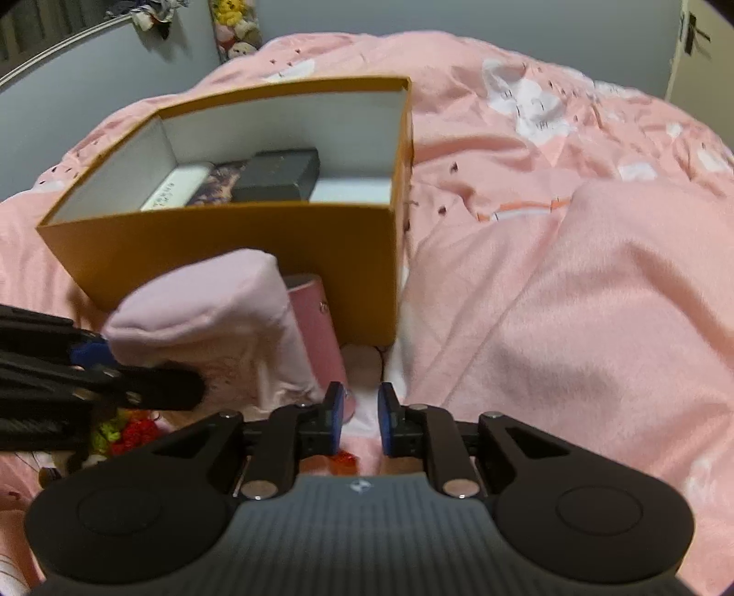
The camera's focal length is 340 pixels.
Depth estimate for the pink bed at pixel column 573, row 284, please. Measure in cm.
13.9 centimetres
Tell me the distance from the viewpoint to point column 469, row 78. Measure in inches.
15.1 inches
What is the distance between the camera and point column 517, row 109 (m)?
0.423 metres
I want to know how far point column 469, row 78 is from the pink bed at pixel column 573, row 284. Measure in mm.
400 millimetres
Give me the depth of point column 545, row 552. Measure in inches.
1.4 inches
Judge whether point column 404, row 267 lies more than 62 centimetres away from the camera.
No
